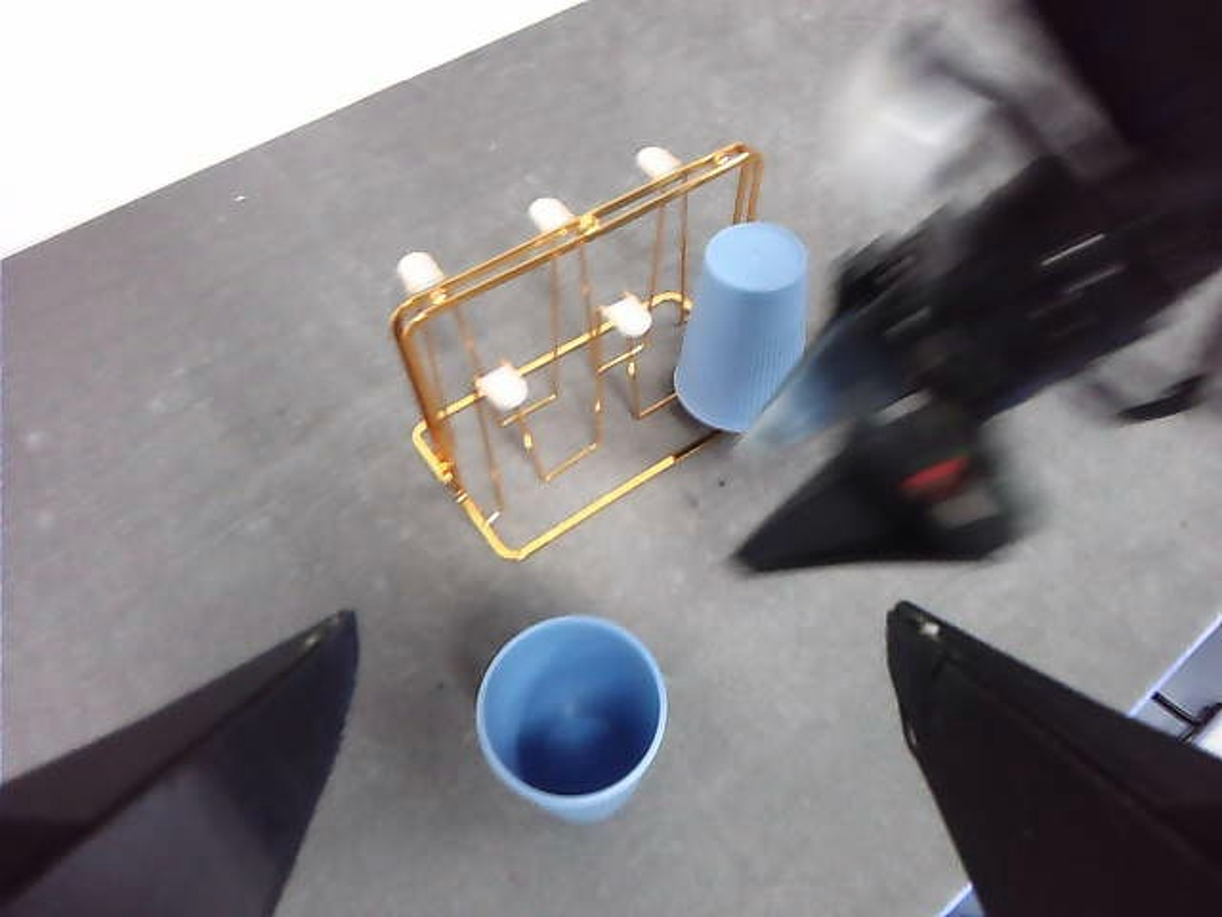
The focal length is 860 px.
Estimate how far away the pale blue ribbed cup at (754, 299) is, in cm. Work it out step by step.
Physical span: about 13.0 cm
Edge pixels: (721, 429), (774, 224)
Apparent span = sqrt((774 - 721)^2 + (429 - 224)^2) = 212 px
Depth = focal length * physical span / apparent span = 860 * 13.0 / 212 = 52.7 cm
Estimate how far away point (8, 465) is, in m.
0.599
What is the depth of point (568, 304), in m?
0.670
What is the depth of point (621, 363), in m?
0.636
